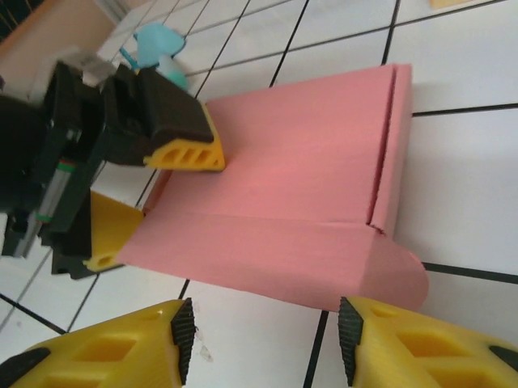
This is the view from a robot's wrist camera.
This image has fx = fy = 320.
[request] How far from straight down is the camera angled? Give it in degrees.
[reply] about 44 deg
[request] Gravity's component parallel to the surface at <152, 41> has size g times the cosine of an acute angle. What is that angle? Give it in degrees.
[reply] about 69 deg
